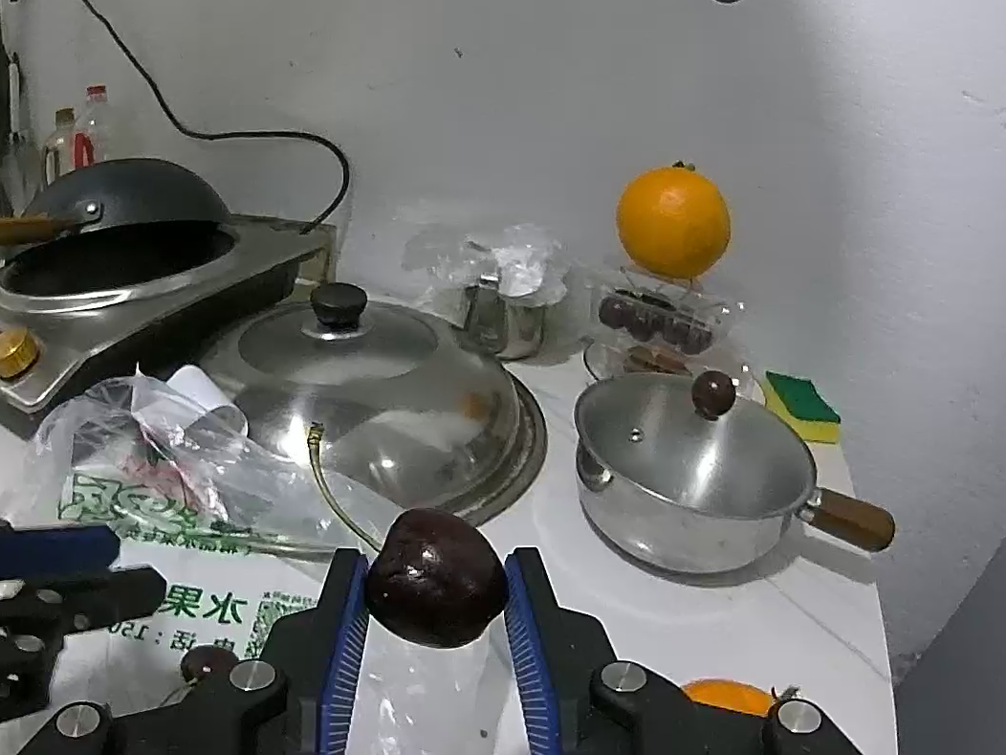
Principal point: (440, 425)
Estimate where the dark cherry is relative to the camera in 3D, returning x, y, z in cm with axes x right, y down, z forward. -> (0.1, 3.4, 10.8)
